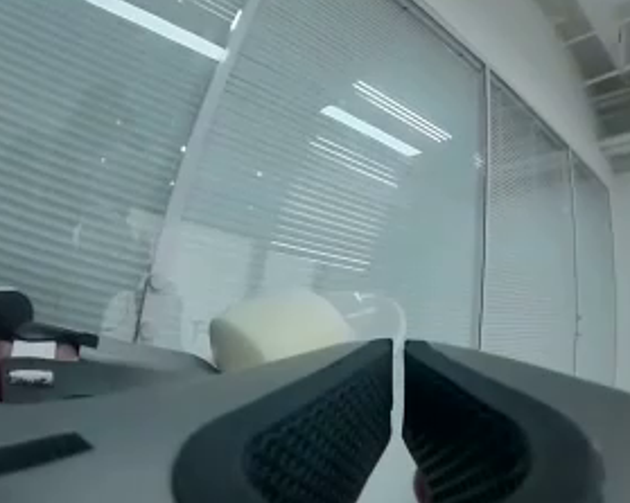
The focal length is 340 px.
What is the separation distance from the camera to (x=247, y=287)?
2.733ft

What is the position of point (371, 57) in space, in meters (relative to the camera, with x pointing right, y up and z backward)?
(0.172, 0.663, -1.035)

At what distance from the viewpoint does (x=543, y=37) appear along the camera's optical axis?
1.83 m

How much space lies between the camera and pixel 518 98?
5.001 ft

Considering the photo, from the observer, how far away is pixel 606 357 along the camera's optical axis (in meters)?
2.07

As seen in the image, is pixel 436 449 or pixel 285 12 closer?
pixel 436 449

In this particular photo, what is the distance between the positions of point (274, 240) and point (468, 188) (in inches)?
32.95

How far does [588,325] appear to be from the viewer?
186.5cm

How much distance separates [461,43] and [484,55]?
0.18 metres

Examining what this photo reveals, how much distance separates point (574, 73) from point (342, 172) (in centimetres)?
280.1

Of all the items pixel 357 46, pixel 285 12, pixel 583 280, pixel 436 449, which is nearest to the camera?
pixel 436 449

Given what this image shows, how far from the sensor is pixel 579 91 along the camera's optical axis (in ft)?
7.00

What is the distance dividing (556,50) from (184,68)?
278.0 cm

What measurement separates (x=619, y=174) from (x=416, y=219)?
3.02 m

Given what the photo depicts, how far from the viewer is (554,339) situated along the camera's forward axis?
5.140 feet

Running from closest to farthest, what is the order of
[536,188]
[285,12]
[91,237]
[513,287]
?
[91,237]
[285,12]
[513,287]
[536,188]

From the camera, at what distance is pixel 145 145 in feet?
2.35

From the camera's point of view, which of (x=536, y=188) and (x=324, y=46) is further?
(x=536, y=188)

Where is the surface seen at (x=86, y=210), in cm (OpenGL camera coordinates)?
(-46.7, 6.4, -66.6)

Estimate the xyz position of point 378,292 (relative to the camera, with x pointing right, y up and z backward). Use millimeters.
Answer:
(185, -125, -1022)

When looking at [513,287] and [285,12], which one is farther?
[513,287]

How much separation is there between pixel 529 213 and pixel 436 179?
0.73 m

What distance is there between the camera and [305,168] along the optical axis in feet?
3.00
